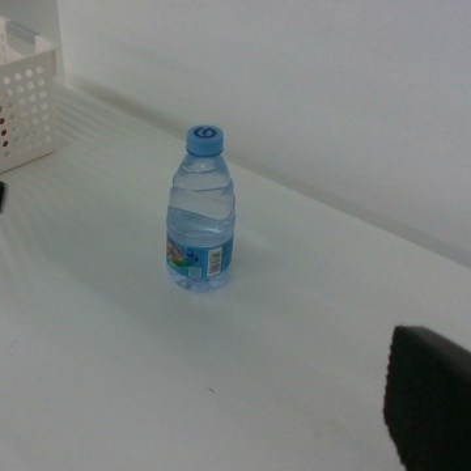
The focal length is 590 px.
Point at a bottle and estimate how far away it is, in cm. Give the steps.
Location: (202, 198)
Opposite edges: (168, 208), (233, 208)
Size in the image = 233 - 168 = 65 px
Actual size: about 6.0 cm
Distance = focal length * actual size / size in the image = 590 * 6.0 / 65 = 54.5 cm
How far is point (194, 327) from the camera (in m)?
0.562
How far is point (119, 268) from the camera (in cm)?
62.3
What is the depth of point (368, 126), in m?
0.689
